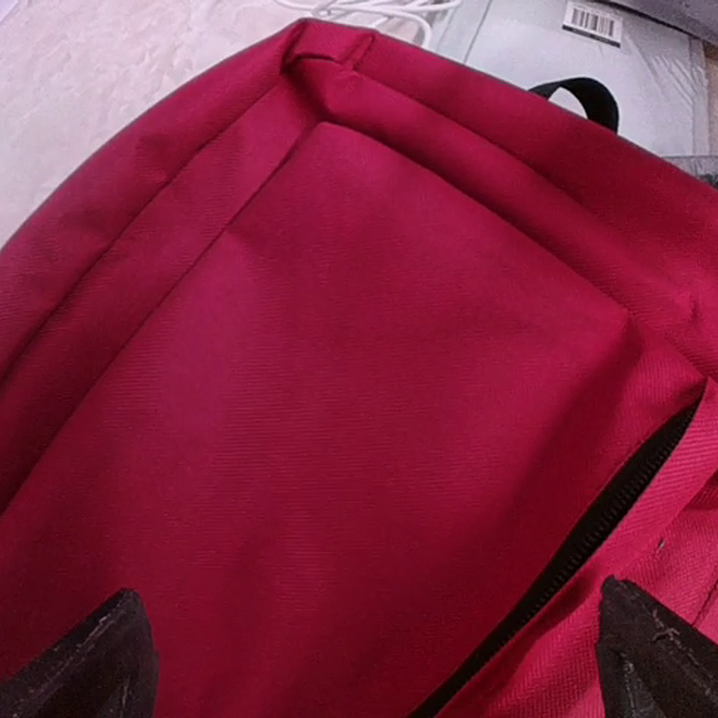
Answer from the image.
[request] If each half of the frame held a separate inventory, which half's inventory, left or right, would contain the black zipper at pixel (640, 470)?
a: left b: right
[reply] b
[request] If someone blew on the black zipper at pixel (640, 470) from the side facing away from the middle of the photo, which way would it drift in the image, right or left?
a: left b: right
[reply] a
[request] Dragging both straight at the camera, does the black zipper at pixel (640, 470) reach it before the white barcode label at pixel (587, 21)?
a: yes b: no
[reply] a
